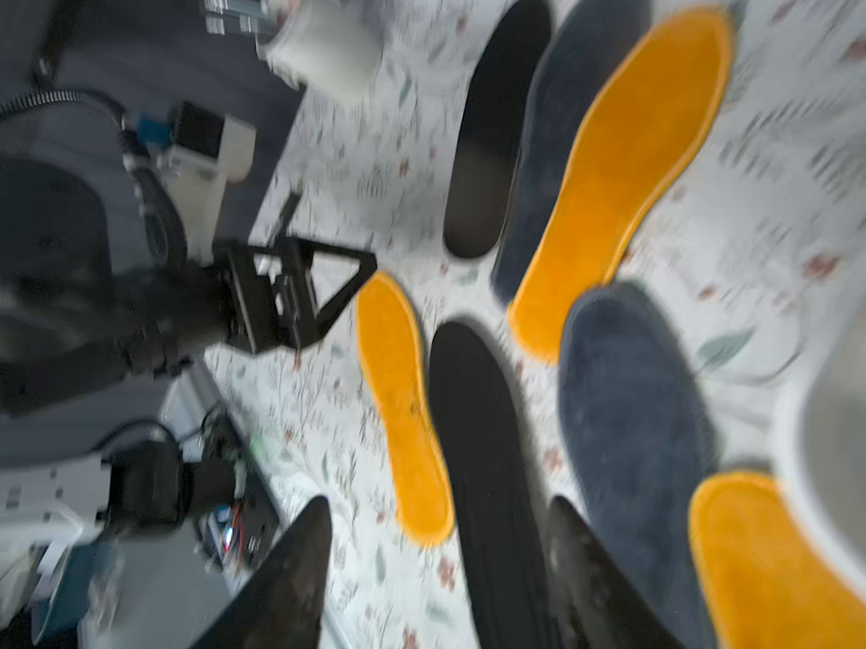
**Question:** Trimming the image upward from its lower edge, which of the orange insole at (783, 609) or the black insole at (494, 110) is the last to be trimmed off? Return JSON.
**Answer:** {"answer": "the black insole"}

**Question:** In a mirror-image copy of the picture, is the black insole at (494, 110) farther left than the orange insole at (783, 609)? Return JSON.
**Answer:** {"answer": "no"}

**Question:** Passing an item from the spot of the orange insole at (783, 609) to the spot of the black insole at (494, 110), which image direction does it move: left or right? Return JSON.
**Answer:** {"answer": "left"}

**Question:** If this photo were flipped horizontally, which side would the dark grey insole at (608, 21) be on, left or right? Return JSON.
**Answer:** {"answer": "left"}

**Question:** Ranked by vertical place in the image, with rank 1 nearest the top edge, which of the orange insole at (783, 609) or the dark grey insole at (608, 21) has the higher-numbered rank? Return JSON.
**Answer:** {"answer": "the orange insole"}

